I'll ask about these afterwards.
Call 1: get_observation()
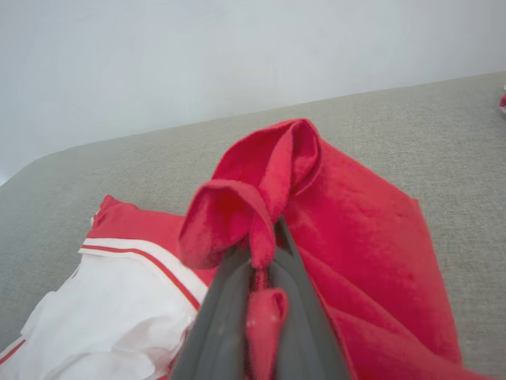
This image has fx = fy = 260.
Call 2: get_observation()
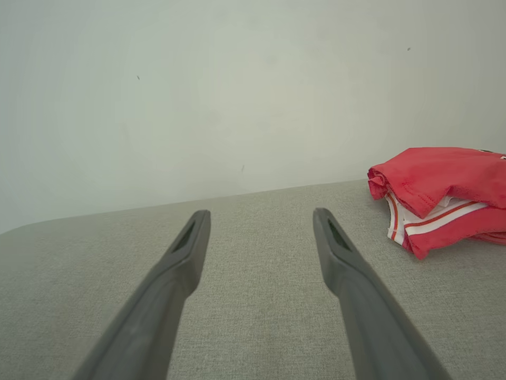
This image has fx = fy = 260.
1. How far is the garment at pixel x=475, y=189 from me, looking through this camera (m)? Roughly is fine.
0.23
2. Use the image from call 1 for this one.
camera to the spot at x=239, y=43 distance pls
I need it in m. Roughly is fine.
0.50
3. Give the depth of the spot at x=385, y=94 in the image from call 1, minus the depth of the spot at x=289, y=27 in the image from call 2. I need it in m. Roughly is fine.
-0.20
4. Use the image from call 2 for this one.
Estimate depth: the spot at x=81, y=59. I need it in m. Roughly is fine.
0.61
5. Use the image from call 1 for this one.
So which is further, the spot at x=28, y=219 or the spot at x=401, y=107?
spot at x=28, y=219
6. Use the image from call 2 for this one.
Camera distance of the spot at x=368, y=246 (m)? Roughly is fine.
0.28
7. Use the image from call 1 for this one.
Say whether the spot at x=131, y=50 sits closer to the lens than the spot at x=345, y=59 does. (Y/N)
N
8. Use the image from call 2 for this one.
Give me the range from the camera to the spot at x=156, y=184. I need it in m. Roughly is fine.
0.71
